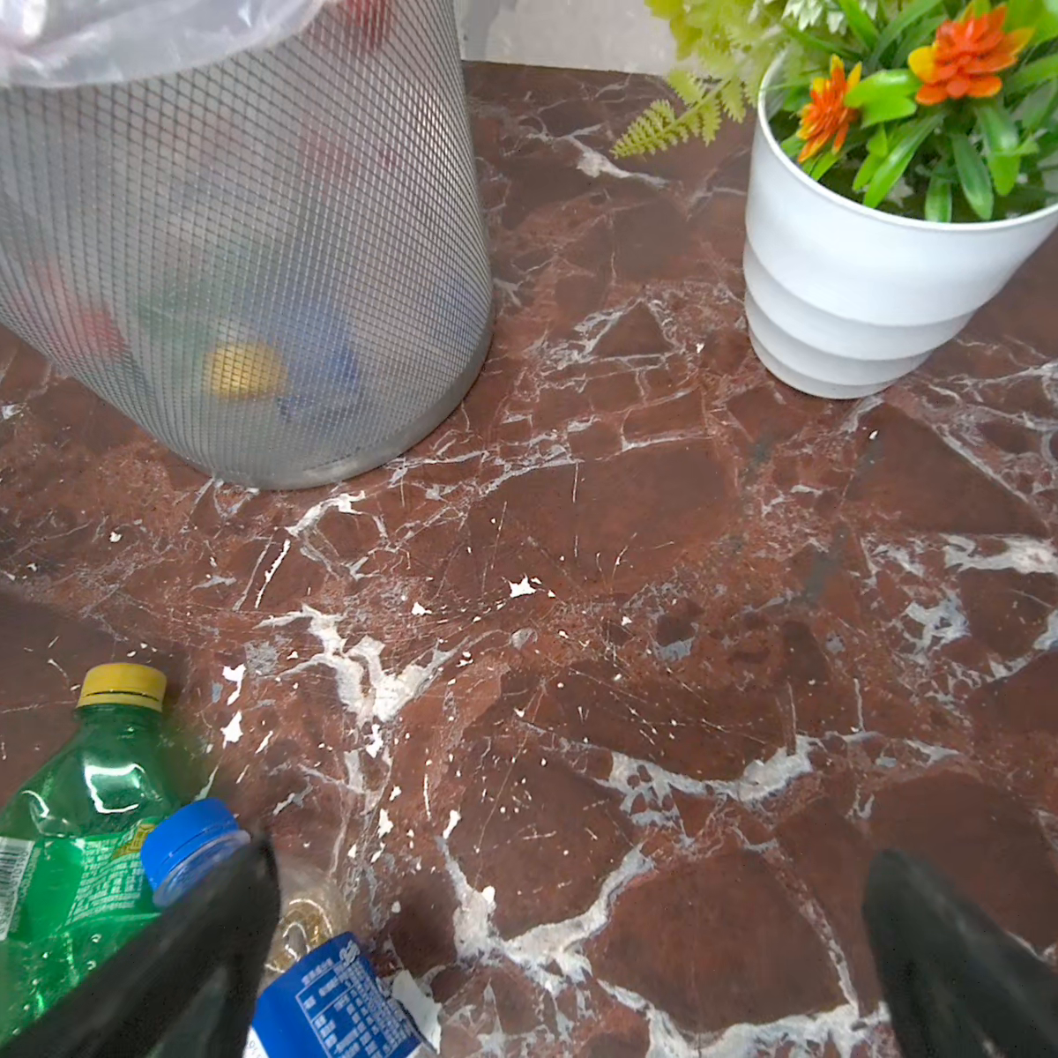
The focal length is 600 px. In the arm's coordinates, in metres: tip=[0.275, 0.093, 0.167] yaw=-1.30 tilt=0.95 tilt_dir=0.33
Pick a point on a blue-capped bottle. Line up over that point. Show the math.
Blue-capped bottle: at (330, 1011)
Where the gripper would land: (591, 868)
Error right in the image ≈ -0.077 m
Error up in the image ≈ -0.035 m
Image right, in the arm's axes = (cos(yaw), sin(yaw)) = (cos(-1.30), sin(-1.30)) = (0.267, -0.964)
Image up, in the arm's axes = (-sin(yaw), cos(yaw)) = (0.964, 0.267)
Move = error right × image right + error up × image up = -0.077 × (0.267, -0.964) + (-0.035) × (0.964, 0.267) = (-0.054, 0.065) m
Goal = tip + move = (0.275, 0.093) + (-0.054, 0.065) = (0.221, 0.158) m
Distance to move = √((-0.054)² + 0.065²) = 0.085 m
Lined up before the move (within 0.02 m)? 0.085 ≥ 0.02, so no
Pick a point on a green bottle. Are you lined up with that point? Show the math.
Green bottle: at (53, 897)
Where the gripper would land: (591, 868)
Error right in the image ≈ -0.193 m
Error up in the image ≈ -0.007 m
Image right, in the arm's axes = (cos(yaw), sin(yaw)) = (cos(-1.30), sin(-1.30)) = (0.267, -0.964)
Image up, in the arm's axes = (-sin(yaw), cos(yaw)) = (0.964, 0.267)
Move = error right × image right + error up × image up = -0.193 × (0.267, -0.964) + (-0.007) × (0.964, 0.267) = (-0.058, 0.184) m
Goal = tip + move = (0.275, 0.093) + (-0.058, 0.184) = (0.217, 0.277) m
Distance to move = √((-0.058)² + 0.184²) = 0.193 m
Lined up (within 0.02 m)? 0.193 ≥ 0.02, so no
